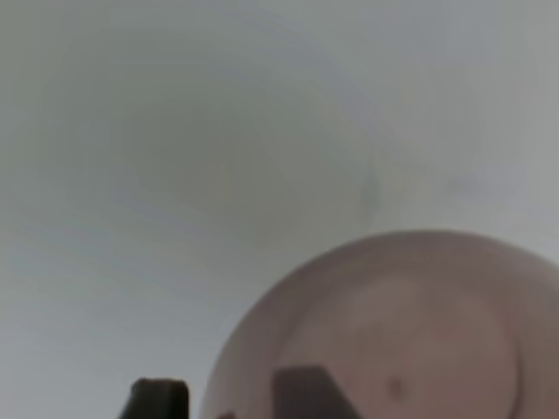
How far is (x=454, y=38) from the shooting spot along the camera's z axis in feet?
0.620

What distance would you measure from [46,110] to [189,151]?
0.030m

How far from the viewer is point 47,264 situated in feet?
0.633

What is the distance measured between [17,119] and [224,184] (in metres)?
0.044

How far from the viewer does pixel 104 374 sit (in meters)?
0.201

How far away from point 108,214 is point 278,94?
0.143 ft

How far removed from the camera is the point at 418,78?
0.191 metres

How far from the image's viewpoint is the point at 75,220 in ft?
0.626

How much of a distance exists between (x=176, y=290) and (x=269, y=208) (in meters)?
0.027

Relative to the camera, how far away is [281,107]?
0.189m

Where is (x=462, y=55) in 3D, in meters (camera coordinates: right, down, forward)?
(0.037, -0.031, 0.190)

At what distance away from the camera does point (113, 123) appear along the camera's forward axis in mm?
186

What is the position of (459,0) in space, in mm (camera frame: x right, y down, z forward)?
(36, -42, 187)

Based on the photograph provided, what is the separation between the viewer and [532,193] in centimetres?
20.0

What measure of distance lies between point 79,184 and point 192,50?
0.036m

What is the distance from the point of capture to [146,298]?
0.197 m

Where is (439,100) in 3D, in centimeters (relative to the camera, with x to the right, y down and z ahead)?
(3.3, -2.2, 19.2)
